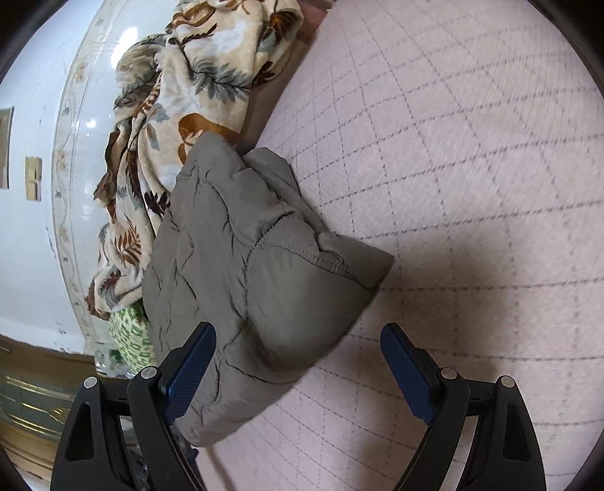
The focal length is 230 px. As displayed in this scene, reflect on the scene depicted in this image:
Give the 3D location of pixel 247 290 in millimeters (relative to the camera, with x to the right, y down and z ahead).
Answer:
(-31, 19, 142)

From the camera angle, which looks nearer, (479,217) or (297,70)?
(479,217)

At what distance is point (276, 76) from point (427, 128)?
0.960ft

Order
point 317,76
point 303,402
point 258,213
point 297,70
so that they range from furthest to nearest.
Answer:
point 297,70
point 317,76
point 303,402
point 258,213

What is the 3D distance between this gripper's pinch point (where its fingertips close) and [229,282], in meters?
0.058

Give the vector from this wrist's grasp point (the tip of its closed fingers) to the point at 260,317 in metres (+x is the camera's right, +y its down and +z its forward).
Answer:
(-0.024, -0.002, 0.007)

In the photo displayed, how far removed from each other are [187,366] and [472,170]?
0.162m

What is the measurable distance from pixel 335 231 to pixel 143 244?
457 mm

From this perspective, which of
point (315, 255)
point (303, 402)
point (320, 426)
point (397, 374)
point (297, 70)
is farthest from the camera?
point (297, 70)

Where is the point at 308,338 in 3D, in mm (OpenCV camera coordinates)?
(6, 46, 131)

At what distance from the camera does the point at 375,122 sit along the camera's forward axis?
0.147m

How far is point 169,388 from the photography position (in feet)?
0.199

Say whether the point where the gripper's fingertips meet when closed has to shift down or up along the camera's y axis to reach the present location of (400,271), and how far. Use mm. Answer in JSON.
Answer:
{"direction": "up", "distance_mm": 30}

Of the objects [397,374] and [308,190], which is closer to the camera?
[397,374]

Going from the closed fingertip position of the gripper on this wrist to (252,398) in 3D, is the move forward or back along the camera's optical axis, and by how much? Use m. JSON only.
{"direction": "forward", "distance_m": 0.030}

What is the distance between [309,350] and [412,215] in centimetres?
10.2

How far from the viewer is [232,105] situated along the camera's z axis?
10.96 inches

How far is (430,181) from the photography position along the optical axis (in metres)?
0.112

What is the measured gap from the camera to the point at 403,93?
125 millimetres

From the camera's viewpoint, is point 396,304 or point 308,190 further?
point 308,190

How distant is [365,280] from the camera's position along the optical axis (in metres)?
0.123

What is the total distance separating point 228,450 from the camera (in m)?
0.330

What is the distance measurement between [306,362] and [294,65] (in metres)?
0.409

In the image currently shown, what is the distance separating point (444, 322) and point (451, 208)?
0.199ft

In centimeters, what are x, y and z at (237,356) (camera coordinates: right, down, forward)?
(-4.1, 6.4, 14.3)

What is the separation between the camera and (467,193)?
94mm

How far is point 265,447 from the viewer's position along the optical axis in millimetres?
230
